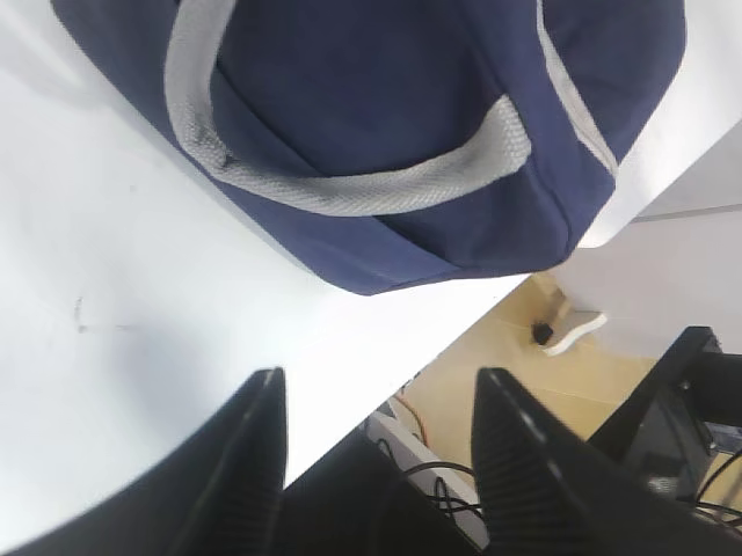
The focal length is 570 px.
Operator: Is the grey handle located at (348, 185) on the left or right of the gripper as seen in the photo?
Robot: left
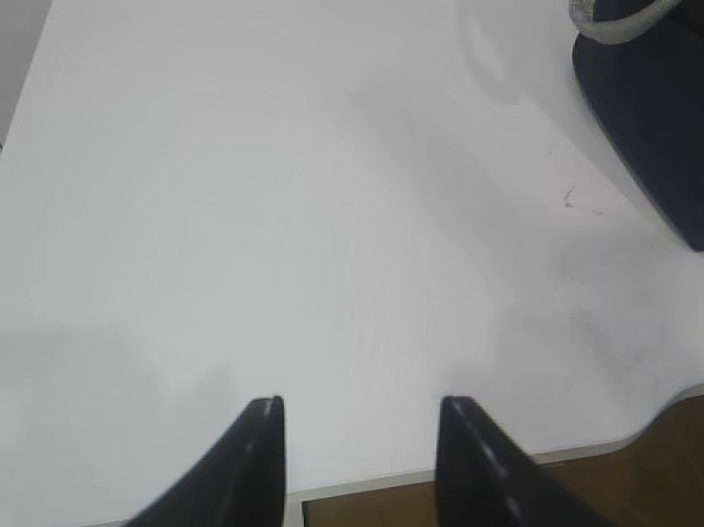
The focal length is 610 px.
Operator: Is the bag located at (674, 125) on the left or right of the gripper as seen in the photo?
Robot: right
